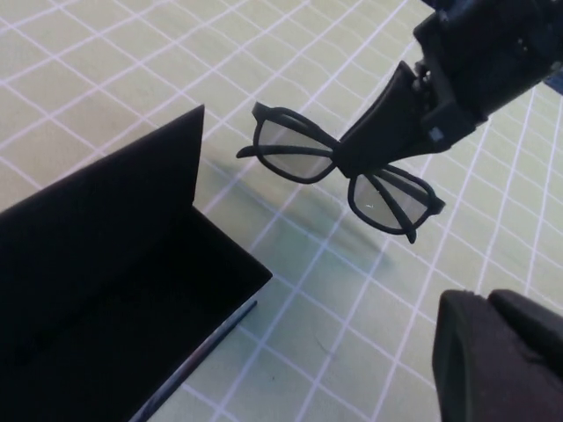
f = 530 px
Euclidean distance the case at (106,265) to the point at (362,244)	7 inches
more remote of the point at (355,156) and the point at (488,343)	the point at (355,156)
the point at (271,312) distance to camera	13 inches
